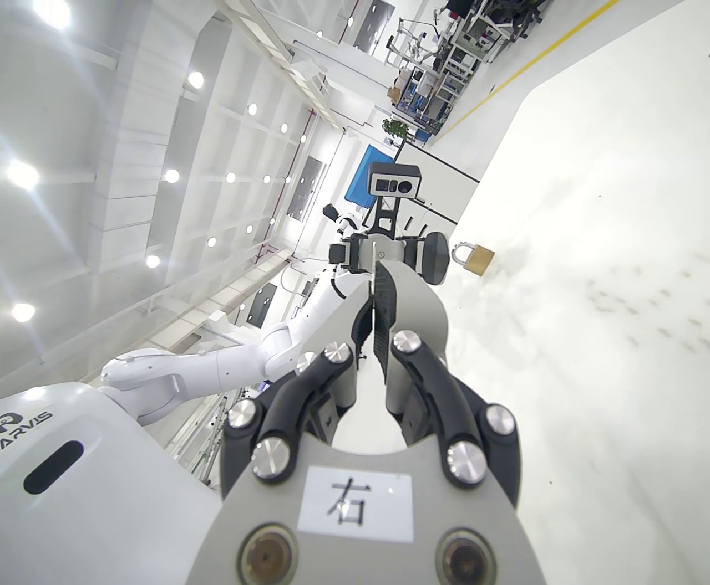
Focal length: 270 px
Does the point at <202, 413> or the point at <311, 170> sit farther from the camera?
The point at <311, 170>.
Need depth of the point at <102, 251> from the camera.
Approx. 2.97 meters.
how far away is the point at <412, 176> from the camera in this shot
Approx. 0.33 meters.
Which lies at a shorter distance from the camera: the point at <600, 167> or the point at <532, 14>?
The point at <600, 167>.
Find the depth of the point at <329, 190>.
Approx. 5.81 meters.
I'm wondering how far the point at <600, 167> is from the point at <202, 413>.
Approx. 5.24 meters.
